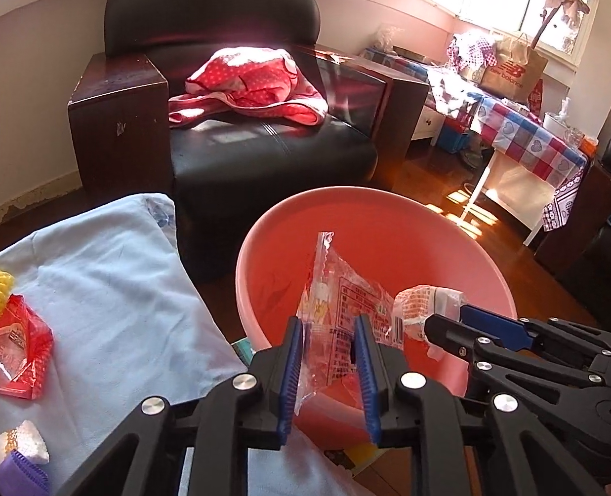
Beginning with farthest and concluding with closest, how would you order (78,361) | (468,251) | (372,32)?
(372,32) > (468,251) > (78,361)

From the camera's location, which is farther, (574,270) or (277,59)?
(574,270)

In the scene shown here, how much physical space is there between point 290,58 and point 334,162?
0.387 meters

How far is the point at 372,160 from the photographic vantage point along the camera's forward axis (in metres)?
0.801

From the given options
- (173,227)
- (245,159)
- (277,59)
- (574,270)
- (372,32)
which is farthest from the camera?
(372,32)

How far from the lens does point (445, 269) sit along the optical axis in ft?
0.939

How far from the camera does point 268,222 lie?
23.8 centimetres

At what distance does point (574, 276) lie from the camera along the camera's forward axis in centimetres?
94.5

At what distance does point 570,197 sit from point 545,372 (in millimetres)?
1255

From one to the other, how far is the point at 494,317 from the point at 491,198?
4.599ft

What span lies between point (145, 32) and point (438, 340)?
1.046 metres

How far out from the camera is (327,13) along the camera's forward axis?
1.154m

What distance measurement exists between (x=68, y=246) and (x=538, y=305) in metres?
1.342

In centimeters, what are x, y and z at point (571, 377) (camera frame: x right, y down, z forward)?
(10.8, 5.4, 8.1)

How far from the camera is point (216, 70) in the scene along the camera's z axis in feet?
2.198

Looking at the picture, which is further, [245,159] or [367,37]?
[367,37]

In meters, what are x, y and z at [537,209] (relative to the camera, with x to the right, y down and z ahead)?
(1.064, -0.184, 1.103)

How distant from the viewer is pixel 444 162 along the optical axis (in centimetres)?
167.8

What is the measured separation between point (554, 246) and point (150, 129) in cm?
146.8

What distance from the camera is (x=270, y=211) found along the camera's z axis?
0.239 meters

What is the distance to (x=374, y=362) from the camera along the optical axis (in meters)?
0.088

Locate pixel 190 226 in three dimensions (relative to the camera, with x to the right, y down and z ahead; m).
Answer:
(-0.240, -0.045, 0.604)

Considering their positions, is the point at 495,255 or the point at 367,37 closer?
the point at 495,255
